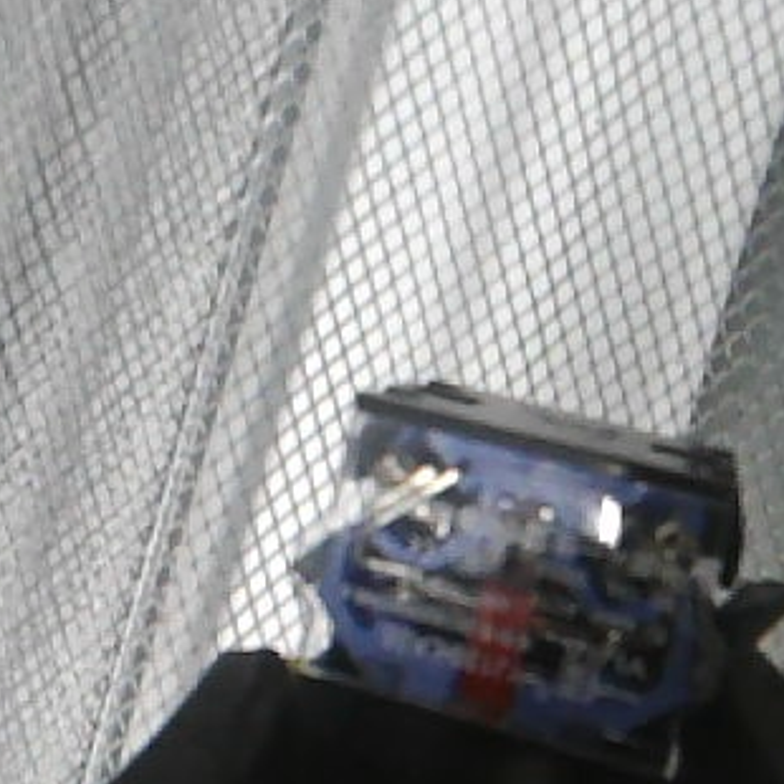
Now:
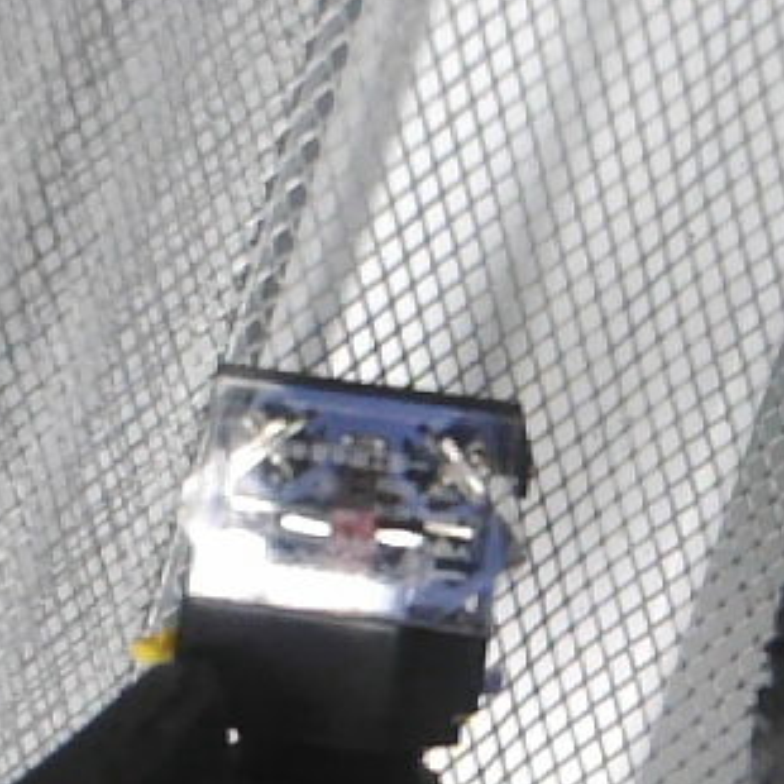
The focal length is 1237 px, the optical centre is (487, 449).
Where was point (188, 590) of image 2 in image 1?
moved
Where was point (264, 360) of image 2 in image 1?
[240, 343]
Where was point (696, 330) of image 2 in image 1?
[633, 293]
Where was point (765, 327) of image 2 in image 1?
[696, 288]
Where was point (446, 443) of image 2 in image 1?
moved
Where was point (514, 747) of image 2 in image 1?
hidden
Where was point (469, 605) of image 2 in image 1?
moved
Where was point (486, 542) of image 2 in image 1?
moved
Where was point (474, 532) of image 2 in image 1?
moved
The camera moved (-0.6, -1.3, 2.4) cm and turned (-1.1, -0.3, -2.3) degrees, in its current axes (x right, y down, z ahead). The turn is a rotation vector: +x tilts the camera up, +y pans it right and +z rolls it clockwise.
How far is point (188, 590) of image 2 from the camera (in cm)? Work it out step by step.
In image 1: it moved, so can't triangulate
Depth: about 12.9 cm
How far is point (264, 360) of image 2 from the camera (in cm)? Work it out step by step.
In image 1: (240, 343)
Lens distortion: small
Corrected for the turn = (240, 343) rotated by (1.1, 0.3, 2.3) degrees = (251, 309)
Parallax in y = 309 - 360 = -51 px
Pixels from centre = 309 - 449 = -140 px
Depth = (focal length * move down - pixels from centre * move ahead) / parallax = (1237 * (-1.3) - (-140) * 2.4) / (-51) = (-1608.1 - (-336)) / (-51) = -1272.1 / (-51) = 24.9 cm
